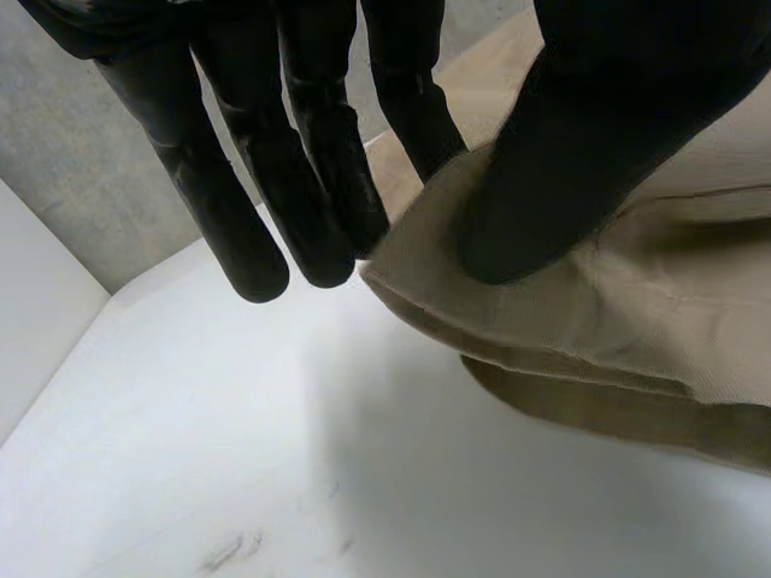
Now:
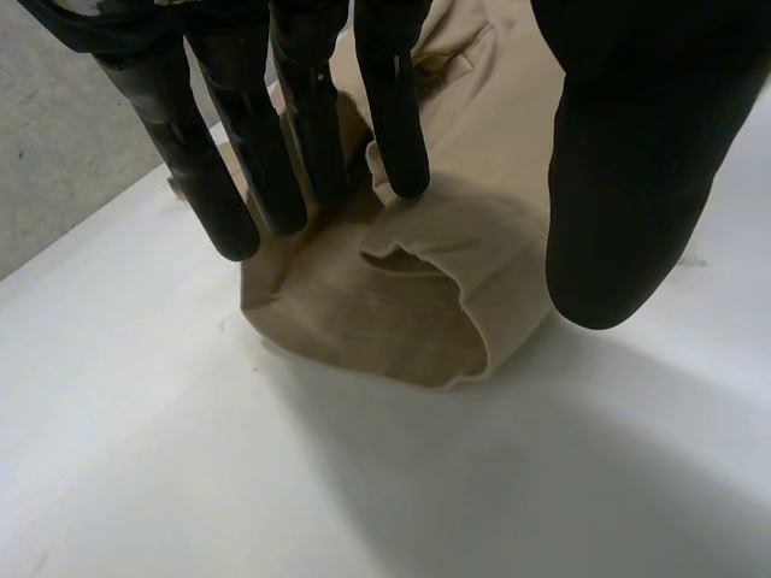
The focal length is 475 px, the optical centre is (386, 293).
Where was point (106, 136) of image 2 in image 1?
[352, 95]
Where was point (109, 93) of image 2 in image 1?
[364, 54]
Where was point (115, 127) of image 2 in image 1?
[361, 87]
